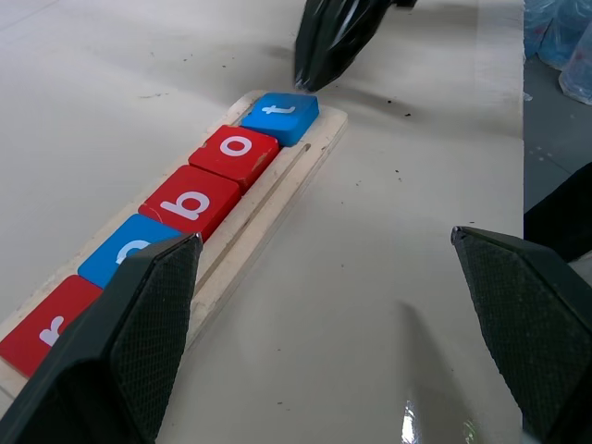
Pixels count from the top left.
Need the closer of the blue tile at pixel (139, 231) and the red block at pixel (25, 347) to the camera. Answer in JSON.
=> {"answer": "red block"}
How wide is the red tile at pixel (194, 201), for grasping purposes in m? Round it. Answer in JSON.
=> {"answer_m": 0.03}
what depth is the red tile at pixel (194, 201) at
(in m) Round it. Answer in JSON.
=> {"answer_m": 0.14}
